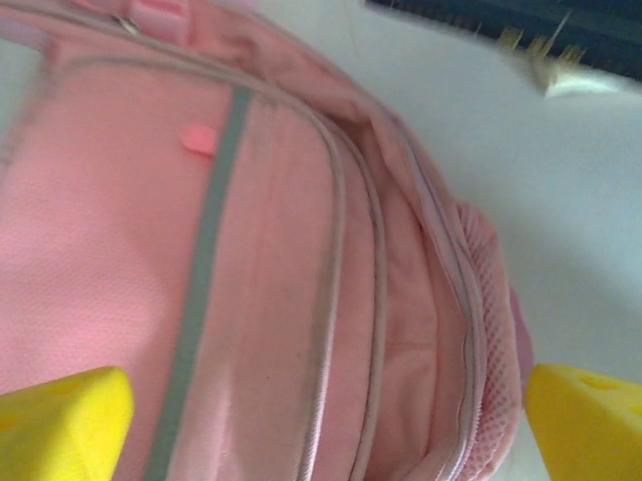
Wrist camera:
> If you had to move the teal strip at (197, 301) by hand to line it up with the gripper, which sideways direction in the image would you move it?
right
> The teal strip at (197, 301) needs to end up where the bag at (228, 229) is; how far left/right, up/down and forward/back should it go by the camera's axes? Use millimetres.
10 millimeters right, then 28 millimeters up, then 9 millimeters forward
